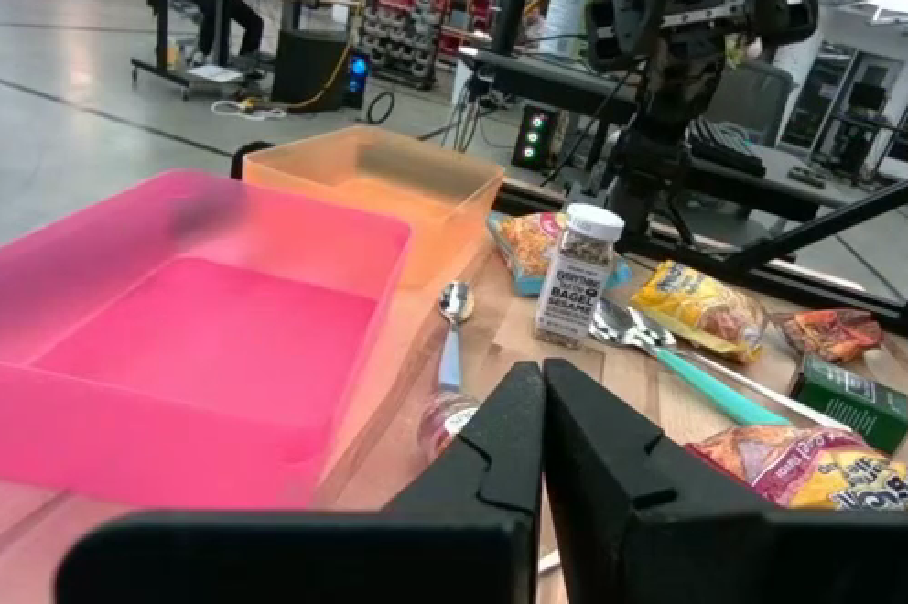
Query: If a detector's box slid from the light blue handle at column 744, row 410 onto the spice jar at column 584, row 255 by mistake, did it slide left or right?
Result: left
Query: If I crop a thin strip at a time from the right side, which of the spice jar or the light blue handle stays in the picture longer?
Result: the spice jar
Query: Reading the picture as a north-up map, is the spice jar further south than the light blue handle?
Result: no
